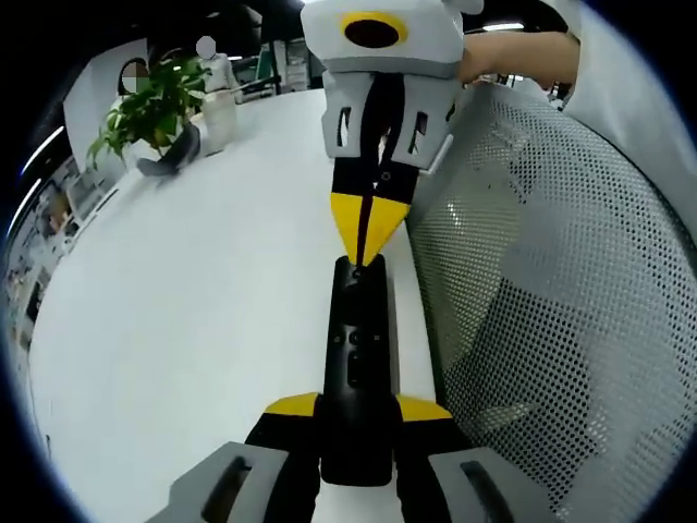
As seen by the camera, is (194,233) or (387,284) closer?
(387,284)

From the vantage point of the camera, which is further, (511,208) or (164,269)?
(164,269)

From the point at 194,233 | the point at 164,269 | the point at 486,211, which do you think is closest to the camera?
the point at 486,211

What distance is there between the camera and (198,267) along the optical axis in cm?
18.4

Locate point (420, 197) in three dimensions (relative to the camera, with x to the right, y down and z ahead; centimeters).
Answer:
(6.3, -9.0, 22.7)

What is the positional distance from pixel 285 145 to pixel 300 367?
387 mm

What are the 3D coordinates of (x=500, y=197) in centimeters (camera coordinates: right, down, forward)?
(11.0, -6.8, 15.1)

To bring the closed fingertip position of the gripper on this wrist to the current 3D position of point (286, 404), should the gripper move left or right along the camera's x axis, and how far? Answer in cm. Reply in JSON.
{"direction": "left", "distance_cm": 3.0}

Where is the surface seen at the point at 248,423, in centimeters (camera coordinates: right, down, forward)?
(-7.0, 8.7, 11.1)

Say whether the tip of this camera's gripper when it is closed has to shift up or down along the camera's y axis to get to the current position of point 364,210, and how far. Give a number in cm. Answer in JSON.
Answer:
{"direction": "up", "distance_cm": 9.1}

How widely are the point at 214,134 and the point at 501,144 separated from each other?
1.768 feet

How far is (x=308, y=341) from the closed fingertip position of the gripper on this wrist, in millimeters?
41

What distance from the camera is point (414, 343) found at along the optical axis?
14.4cm

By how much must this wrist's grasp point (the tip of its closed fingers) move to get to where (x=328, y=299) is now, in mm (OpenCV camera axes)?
(-22, -38, 40)

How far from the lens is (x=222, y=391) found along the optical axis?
121mm

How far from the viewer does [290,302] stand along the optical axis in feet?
0.534

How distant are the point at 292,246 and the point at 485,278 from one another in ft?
0.533

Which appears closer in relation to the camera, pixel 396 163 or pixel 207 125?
pixel 396 163

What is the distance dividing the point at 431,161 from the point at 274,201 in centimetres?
19.4

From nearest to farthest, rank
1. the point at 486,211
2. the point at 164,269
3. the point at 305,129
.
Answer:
the point at 486,211 → the point at 164,269 → the point at 305,129

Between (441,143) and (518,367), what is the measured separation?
5.65 inches

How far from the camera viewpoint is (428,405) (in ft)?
0.284

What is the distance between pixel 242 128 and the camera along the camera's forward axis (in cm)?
49.3

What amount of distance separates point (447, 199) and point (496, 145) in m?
0.073

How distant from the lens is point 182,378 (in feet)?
0.401

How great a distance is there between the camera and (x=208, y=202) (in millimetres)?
252

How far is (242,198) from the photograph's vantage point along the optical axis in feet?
0.814
